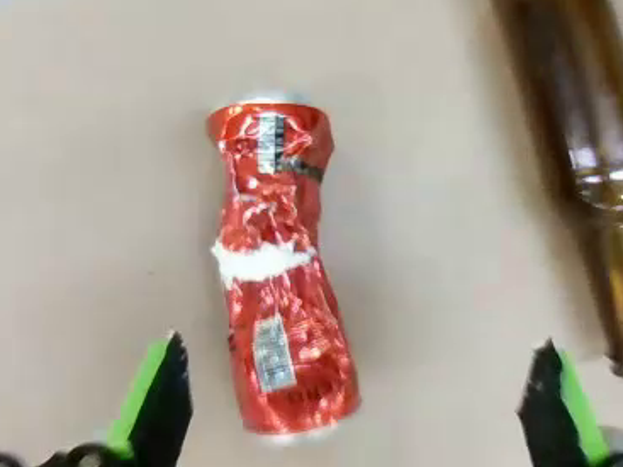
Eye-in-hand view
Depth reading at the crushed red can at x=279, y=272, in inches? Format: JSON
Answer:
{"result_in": 9.1}
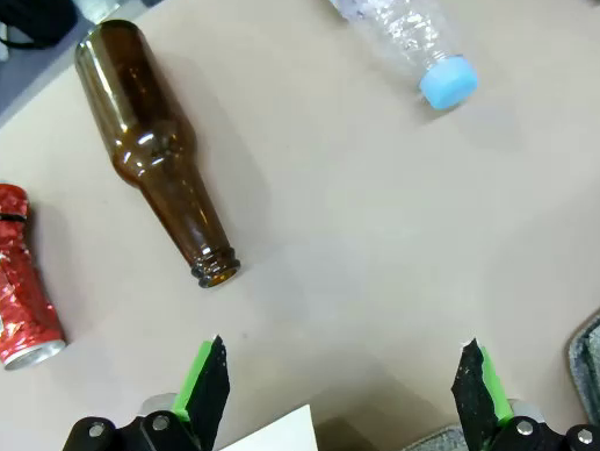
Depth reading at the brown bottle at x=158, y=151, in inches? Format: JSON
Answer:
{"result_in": 8.9}
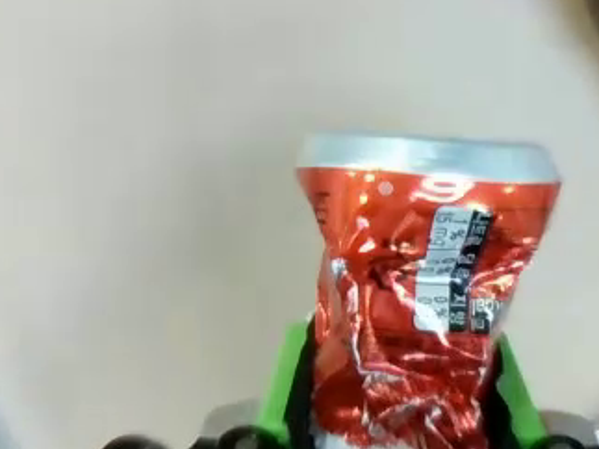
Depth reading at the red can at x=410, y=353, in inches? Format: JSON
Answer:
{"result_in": 4.8}
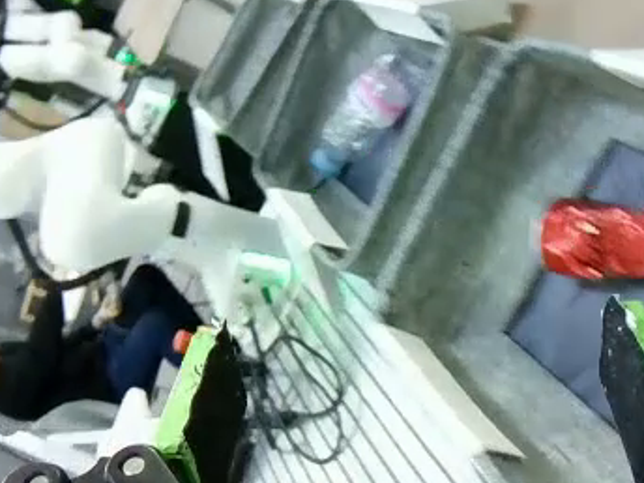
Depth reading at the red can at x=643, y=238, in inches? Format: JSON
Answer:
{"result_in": 14.0}
